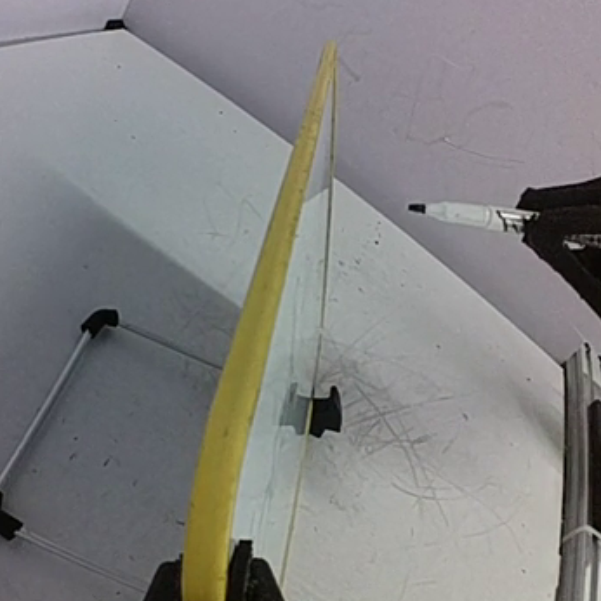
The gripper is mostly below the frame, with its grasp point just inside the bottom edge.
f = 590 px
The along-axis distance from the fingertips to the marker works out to 6 inches.
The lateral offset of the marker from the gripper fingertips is 5 inches to the right.
